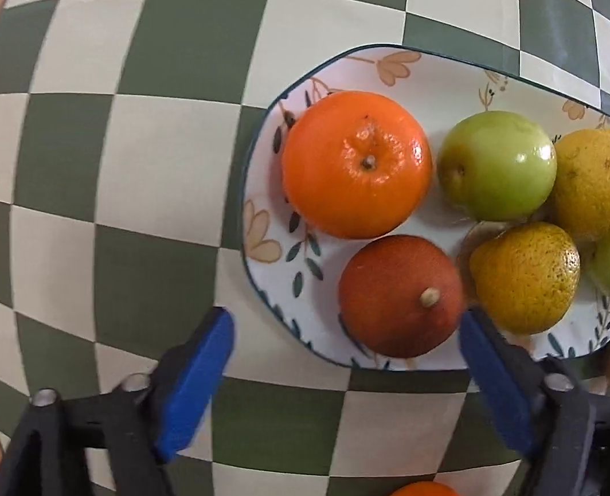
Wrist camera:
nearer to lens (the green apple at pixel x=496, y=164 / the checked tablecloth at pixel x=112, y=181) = The green apple
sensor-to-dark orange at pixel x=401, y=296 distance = 12.6 cm
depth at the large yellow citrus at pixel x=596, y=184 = 11.9 cm
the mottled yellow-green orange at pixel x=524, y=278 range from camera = 12.8 cm
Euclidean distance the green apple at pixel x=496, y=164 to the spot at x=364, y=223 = 6.0 cm
